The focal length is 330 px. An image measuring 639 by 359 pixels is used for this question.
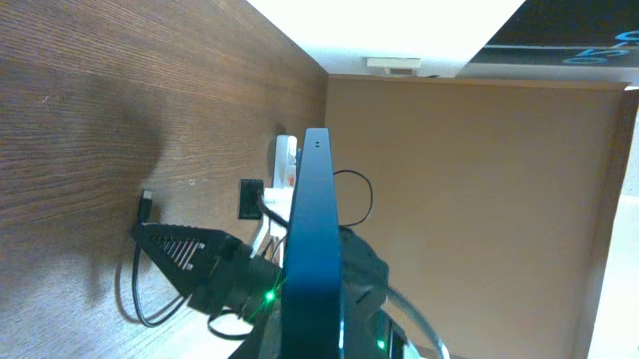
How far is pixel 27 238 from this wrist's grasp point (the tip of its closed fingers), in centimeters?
23.4

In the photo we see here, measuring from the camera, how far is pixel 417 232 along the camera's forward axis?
38.92 inches

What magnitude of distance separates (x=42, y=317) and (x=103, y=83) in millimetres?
183

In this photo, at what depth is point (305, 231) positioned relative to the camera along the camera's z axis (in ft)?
0.264

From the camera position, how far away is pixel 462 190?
37.29 inches

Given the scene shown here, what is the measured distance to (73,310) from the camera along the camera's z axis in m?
0.257

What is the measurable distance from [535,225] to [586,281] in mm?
207

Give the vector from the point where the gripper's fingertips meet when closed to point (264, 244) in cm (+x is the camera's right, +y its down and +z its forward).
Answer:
(-10.9, 9.2, 53.8)

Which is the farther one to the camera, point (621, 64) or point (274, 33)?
point (621, 64)

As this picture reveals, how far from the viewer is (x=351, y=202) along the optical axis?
1.026 m

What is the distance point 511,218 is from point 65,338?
1.007m

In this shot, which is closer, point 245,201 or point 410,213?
point 245,201

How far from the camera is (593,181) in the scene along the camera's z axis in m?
0.872

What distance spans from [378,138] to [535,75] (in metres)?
0.456

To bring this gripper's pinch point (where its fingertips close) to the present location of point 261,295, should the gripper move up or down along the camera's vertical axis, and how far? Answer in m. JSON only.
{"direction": "down", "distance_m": 0.070}

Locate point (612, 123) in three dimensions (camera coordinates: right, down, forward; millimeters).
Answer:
(774, -151, 849)

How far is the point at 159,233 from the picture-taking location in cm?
30.4

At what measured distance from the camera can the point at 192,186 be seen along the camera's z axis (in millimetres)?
392

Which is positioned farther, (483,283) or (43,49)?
(483,283)

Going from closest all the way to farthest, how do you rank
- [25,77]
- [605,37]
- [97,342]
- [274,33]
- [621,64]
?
[25,77] → [97,342] → [274,33] → [605,37] → [621,64]

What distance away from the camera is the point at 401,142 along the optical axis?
0.974 m

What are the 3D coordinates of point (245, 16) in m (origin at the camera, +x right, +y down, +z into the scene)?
(-0.108, -0.236, 0.464)

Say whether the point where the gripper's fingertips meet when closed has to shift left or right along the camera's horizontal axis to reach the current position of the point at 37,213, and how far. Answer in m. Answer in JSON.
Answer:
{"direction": "left", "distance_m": 0.196}

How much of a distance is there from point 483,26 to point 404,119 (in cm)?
46.8

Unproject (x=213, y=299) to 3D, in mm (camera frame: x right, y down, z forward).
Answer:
(-91, 101, 273)

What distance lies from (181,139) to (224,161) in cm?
9.7

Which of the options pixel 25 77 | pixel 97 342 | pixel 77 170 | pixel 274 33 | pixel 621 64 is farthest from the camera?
pixel 621 64
